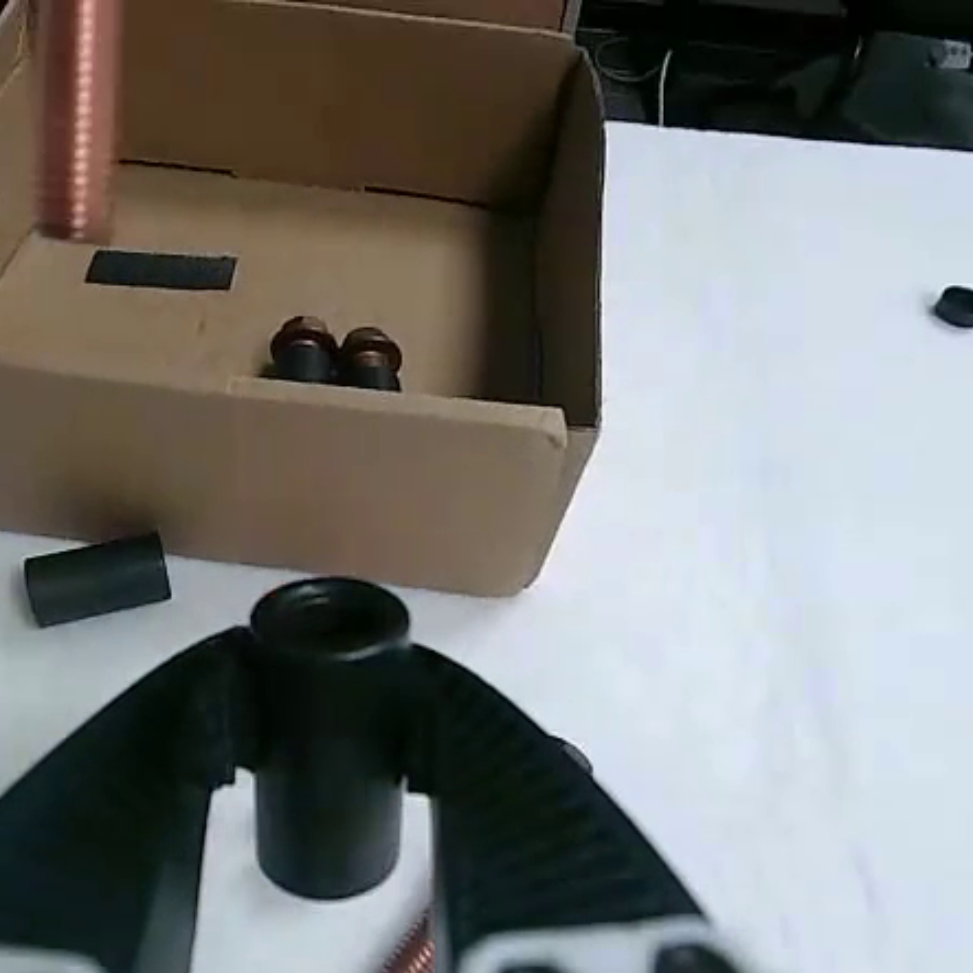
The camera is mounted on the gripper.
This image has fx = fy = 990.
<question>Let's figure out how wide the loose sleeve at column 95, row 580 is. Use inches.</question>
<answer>Around 0.7 inches, I'd say.</answer>
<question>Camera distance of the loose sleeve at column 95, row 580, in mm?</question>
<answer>About 243 millimetres from the camera.</answer>
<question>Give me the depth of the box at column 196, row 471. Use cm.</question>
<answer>It's roughly 23.6 centimetres from the lens.</answer>
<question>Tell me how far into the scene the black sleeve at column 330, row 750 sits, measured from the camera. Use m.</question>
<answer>0.123 metres or so.</answer>
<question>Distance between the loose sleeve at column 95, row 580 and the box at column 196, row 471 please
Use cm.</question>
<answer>Roughly 3.8 centimetres in a straight line.</answer>
